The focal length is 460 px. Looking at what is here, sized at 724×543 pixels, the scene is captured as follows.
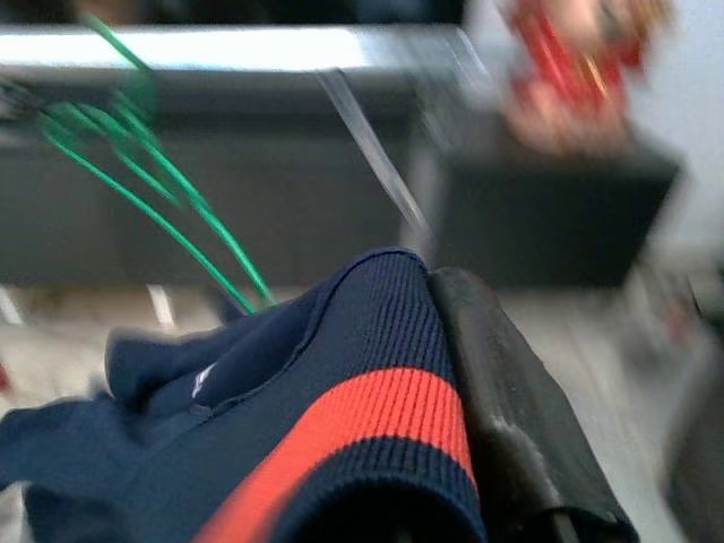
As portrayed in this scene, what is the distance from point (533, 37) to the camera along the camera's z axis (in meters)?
0.918

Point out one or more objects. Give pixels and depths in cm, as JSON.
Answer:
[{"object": "garment", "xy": [341, 429], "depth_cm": 7.1}]

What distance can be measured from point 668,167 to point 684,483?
0.587 metres

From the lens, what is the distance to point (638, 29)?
2.952 feet

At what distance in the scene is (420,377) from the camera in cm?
7.0

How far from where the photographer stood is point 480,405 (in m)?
0.070

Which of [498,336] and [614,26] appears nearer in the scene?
[498,336]

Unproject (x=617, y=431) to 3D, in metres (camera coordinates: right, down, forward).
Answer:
(0.573, 0.374, 1.026)

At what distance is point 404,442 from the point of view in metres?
0.065

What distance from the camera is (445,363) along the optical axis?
68 mm

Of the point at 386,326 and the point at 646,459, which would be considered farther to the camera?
the point at 646,459

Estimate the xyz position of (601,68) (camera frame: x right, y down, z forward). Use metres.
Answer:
(0.500, -0.415, 0.956)

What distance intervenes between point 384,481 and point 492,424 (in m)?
0.020

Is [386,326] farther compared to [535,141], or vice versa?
[535,141]

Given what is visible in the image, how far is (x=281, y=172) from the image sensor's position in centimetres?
84.2

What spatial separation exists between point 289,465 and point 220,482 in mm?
49

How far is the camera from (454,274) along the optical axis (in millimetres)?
89
